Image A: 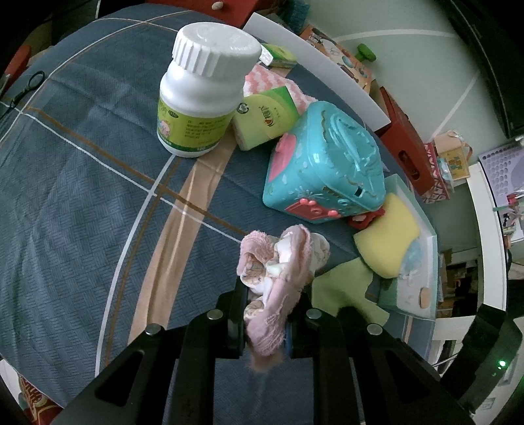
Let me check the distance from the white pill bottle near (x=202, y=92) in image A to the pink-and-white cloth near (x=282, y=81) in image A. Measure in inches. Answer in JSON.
{"value_in": 5.3}
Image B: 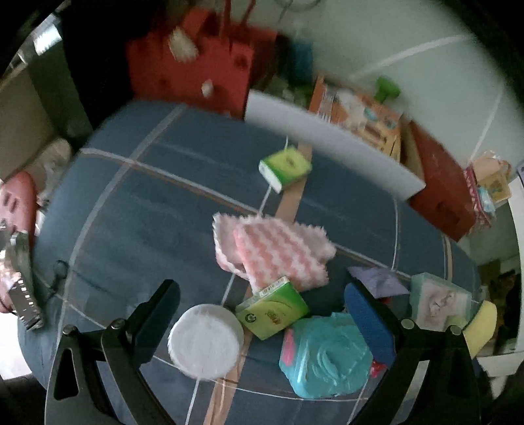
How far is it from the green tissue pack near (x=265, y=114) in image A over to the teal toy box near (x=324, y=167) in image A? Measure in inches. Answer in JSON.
{"value_in": 3.4}
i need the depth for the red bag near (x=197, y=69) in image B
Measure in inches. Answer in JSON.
{"value_in": 10.9}
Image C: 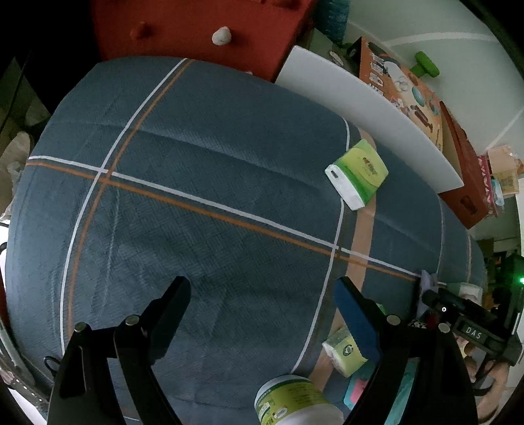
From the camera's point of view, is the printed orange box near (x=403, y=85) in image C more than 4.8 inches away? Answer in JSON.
{"value": true}
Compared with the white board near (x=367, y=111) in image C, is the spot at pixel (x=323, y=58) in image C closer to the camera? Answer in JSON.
{"value": true}
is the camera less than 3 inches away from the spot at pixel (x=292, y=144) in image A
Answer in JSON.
{"value": false}
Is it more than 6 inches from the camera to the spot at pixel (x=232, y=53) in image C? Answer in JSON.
{"value": true}
